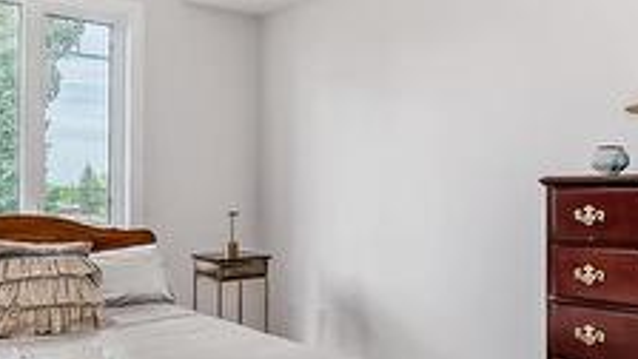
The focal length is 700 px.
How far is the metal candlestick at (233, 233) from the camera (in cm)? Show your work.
Endpoints: (232, 208), (232, 259)
True size ≈ 34.6 cm
Size in the image = 259 - 208 = 51 px
Distance = focal length × true size / size in the image = 700 × 34.6 / 51 = 474.9 cm
